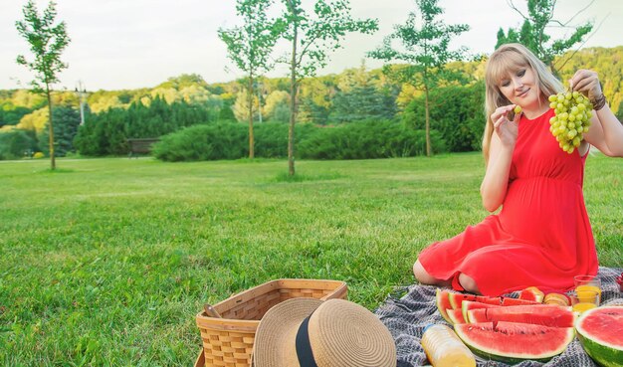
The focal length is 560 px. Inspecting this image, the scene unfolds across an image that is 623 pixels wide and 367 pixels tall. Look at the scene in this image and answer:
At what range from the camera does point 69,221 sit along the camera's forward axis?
652cm

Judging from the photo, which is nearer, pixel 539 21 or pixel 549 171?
pixel 549 171

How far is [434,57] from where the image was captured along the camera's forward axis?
19.9 meters

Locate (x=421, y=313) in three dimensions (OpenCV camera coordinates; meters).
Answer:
(0.54, 0.64, 2.71)

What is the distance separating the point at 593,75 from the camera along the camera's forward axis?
8.51ft

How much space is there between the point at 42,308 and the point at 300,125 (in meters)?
21.0

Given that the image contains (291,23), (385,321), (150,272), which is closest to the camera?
(385,321)

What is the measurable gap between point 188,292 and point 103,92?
48.4 m

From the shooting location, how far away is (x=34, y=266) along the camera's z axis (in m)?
4.21

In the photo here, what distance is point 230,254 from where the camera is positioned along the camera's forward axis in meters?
4.18

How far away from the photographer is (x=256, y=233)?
17.0ft

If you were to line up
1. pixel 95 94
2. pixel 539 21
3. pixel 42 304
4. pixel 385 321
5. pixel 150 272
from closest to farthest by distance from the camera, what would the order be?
pixel 385 321, pixel 42 304, pixel 150 272, pixel 539 21, pixel 95 94

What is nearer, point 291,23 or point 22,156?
point 291,23

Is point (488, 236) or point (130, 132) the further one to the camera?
point (130, 132)

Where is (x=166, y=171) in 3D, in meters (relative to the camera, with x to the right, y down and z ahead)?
(-4.29, -0.35, 16.47)

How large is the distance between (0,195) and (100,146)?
1978 cm

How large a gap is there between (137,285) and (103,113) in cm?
2848

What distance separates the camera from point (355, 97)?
124ft

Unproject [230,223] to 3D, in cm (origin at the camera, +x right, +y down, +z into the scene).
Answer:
(-86, 42, 586)

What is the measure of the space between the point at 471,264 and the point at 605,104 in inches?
40.8

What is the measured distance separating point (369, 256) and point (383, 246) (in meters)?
0.34

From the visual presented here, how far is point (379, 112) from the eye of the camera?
38375mm

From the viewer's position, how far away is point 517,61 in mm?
2963
